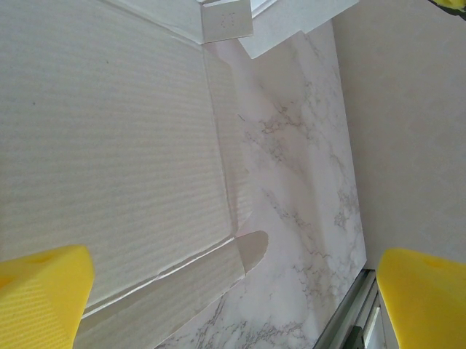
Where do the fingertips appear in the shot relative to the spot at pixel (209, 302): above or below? above
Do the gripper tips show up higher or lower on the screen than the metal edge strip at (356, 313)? higher
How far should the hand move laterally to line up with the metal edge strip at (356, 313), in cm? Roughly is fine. right: 18 centimeters
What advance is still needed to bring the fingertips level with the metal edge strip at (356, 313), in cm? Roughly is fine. about 20 centimeters
